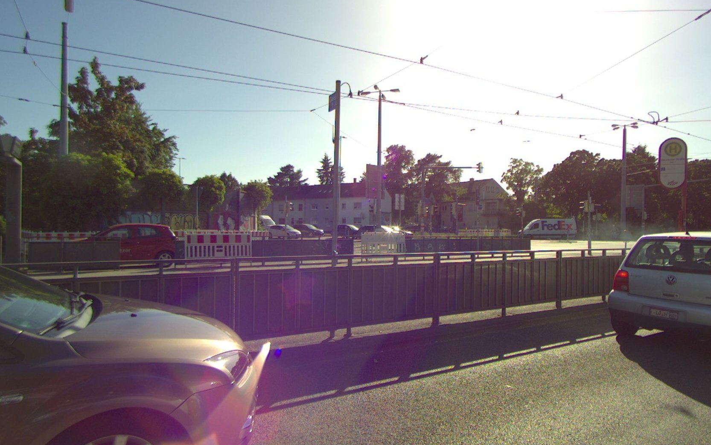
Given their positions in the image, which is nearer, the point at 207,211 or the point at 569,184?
the point at 207,211

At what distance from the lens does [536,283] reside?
281 inches

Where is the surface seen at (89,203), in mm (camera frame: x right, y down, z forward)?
(-12631, -872, 19829)

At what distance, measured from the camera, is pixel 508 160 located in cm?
7684

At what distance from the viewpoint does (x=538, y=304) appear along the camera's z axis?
7.26m

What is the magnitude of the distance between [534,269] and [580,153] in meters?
69.9

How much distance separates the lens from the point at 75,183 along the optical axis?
1900cm

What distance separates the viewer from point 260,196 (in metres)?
30.1

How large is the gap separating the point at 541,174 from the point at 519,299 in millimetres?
76009

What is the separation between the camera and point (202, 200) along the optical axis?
24370 millimetres

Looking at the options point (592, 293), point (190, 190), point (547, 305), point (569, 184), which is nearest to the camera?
point (547, 305)

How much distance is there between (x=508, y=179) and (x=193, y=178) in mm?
62300

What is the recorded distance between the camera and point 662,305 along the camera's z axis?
5.30 metres

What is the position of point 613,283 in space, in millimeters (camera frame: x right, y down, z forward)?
(3609, 816, 5914)

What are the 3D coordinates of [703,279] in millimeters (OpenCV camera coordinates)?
(4092, 645, 4983)

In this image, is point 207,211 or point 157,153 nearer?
point 207,211

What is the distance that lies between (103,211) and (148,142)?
28.0m

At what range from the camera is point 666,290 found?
5.24 metres

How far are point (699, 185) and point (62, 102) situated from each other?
87.3 meters

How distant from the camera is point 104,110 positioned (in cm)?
2496

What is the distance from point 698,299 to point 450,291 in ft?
9.47

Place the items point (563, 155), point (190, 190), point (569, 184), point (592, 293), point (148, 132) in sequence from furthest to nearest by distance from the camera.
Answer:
point (563, 155) → point (569, 184) → point (148, 132) → point (190, 190) → point (592, 293)
